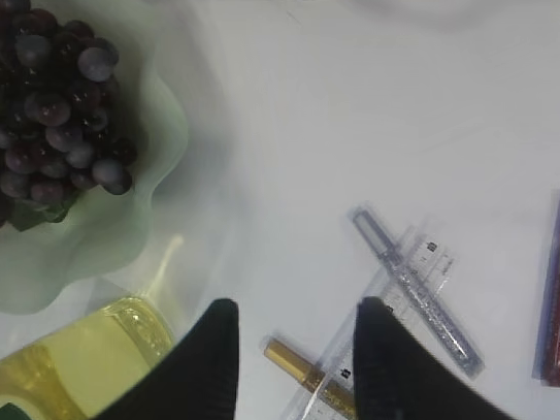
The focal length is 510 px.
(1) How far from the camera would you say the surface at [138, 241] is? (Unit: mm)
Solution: 306 millimetres.
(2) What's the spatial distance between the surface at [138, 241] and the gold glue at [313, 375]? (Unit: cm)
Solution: 14.3 centimetres.
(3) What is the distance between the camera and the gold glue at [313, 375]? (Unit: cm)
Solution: 33.9 centimetres.
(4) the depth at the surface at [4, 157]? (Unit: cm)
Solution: 31.8 centimetres.
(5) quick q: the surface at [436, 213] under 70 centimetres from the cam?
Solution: Yes.
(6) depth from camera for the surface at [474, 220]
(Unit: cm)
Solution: 33.8 centimetres.
